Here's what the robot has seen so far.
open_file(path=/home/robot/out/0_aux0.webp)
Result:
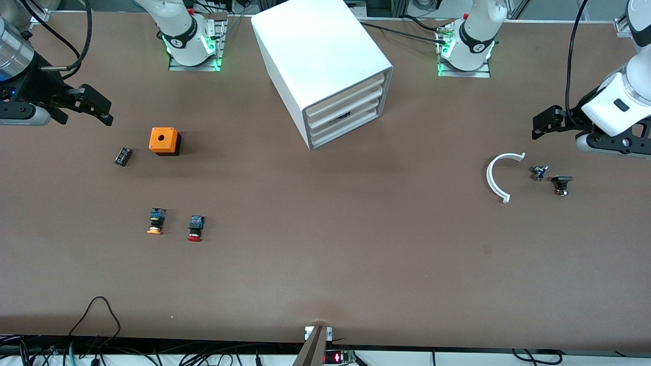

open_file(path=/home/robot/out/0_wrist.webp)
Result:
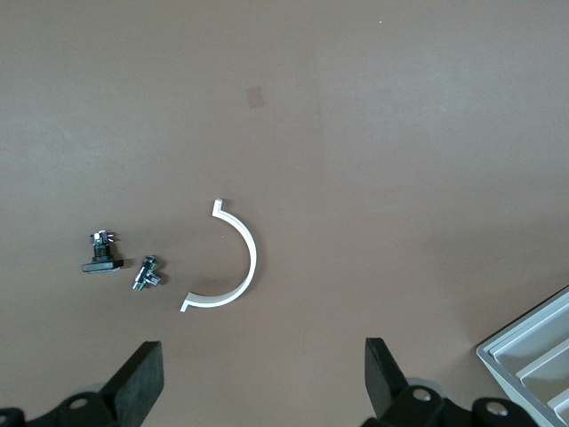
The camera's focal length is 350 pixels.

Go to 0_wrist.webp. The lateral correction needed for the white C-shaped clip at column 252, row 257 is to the left.
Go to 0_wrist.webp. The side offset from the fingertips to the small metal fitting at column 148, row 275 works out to 22 centimetres to the left.
